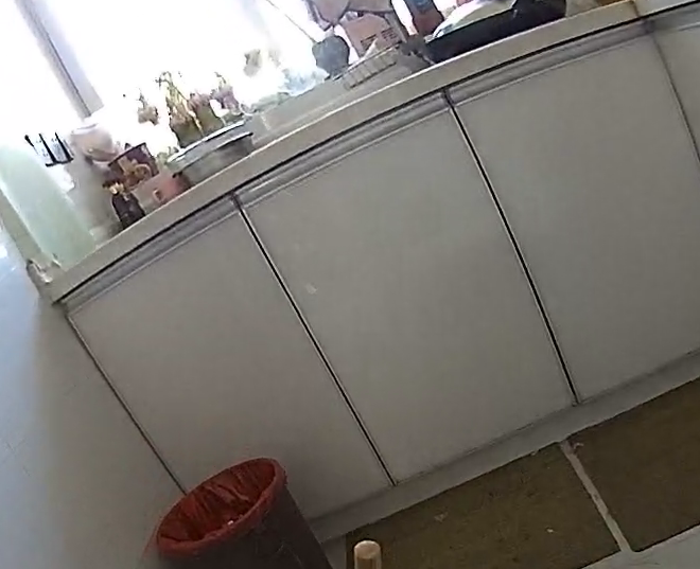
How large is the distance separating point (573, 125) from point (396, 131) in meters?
0.307

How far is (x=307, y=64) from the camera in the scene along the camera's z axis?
1.670 meters

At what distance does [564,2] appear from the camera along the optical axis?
120.2 centimetres

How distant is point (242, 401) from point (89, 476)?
331mm

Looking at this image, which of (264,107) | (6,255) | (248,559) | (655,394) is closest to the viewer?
(248,559)

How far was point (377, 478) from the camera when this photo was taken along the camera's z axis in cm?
126.5

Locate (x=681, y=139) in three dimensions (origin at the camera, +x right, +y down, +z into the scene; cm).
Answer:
(59.4, -30.0, 108.2)

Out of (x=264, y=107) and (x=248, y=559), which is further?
(x=264, y=107)

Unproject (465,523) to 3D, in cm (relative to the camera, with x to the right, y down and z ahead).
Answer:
(22.0, 44.9, 116.5)

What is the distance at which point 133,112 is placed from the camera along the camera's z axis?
5.481 ft

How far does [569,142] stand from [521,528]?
2.280ft

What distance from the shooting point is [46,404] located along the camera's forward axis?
992 millimetres

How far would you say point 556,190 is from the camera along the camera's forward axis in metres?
1.114

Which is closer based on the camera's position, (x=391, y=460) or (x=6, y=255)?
(x=6, y=255)

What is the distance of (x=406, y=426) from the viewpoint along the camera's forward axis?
123.3 cm

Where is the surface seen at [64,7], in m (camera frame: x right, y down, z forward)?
(-0.811, -0.855, 1.664)

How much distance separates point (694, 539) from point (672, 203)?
0.608 meters

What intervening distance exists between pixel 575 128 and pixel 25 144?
3.676 ft

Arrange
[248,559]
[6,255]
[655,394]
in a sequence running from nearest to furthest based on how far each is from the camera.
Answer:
[248,559] → [6,255] → [655,394]

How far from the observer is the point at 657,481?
1.010 m

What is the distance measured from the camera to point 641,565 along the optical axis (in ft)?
2.805

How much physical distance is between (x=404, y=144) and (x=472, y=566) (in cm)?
73.9
